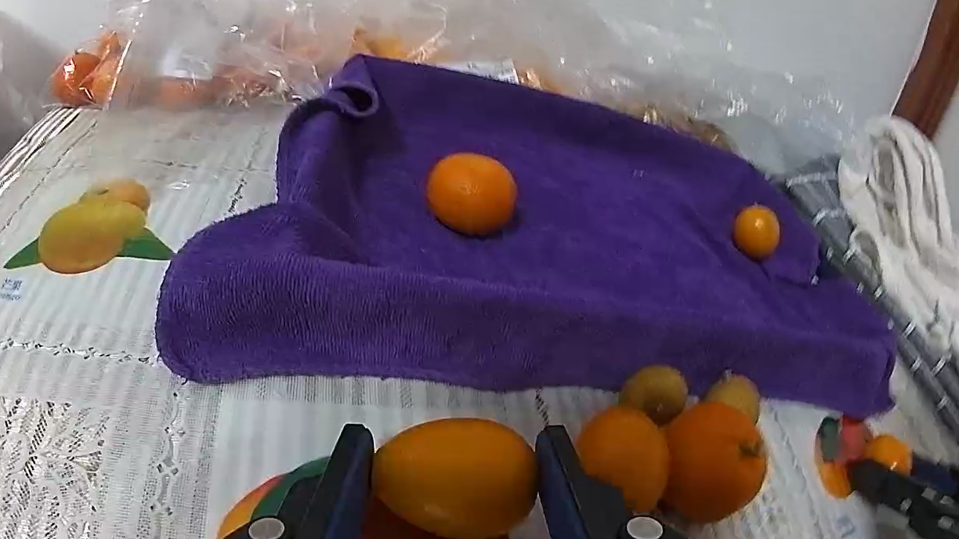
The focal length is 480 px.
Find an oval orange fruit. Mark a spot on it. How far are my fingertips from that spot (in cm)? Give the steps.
Where the fingertips would meet: pixel (453, 440), depth ~ 13.1 cm
Oval orange fruit: pixel (472, 189), depth ~ 20.1 cm
Forward = object depth - fingertip depth = 20.1 - 13.1 = 7.0 cm
Right of the fingertips ~ 0.8 cm
Down from the fingertips ~ -8.8 cm
Straight-line distance = sqrt(forward**2 + right**2 + down**2) = sqrt(7.0**2 + 0.8**2 + (-8.8)**2) = 11.3 cm
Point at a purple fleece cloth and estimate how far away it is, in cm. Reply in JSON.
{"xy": [616, 268], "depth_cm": 22.7}
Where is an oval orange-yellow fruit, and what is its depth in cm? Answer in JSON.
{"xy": [450, 476], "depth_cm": 10.6}
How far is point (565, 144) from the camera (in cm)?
30.9
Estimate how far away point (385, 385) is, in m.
0.158
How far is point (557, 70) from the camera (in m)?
0.318
